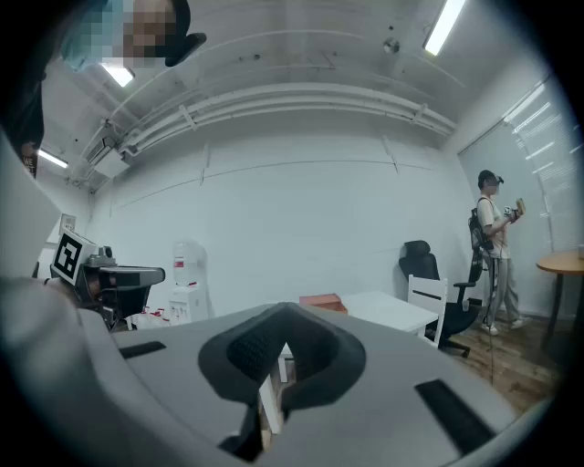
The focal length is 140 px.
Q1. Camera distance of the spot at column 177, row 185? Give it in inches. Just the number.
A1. 59.9

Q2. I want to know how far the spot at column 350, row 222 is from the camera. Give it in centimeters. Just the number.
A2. 133.5

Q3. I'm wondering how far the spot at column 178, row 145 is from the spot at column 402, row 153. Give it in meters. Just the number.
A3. 3.471

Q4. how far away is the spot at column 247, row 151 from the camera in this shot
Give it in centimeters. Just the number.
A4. 154.6

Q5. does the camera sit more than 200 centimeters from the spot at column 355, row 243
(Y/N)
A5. N

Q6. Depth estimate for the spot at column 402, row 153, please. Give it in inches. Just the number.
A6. 57.9

